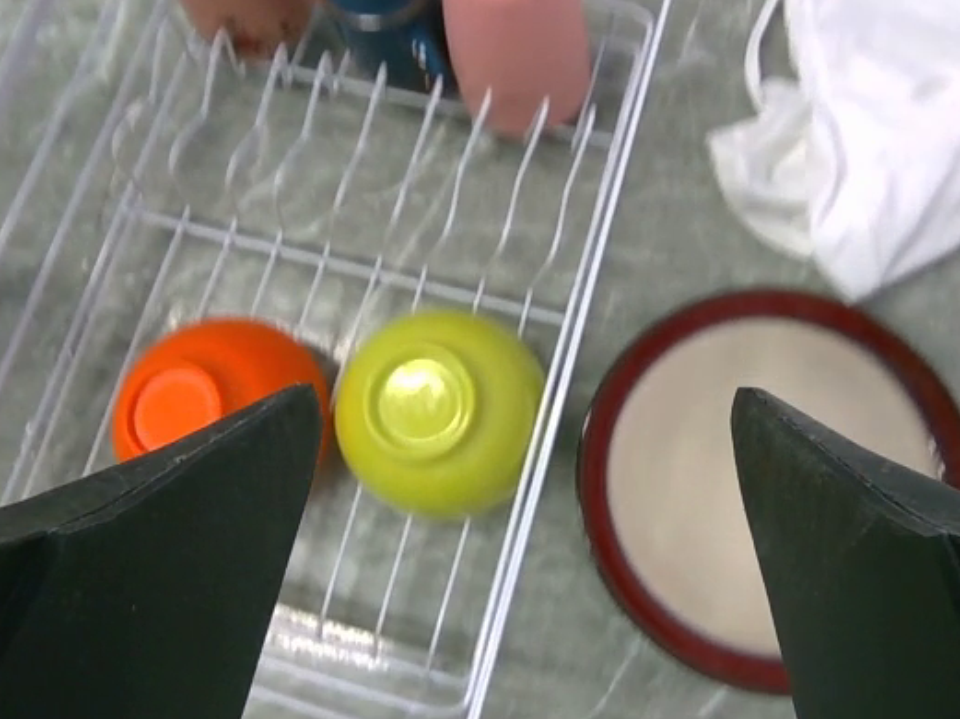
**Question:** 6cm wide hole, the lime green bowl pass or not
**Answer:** no

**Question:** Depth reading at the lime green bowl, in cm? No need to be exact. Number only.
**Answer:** 33

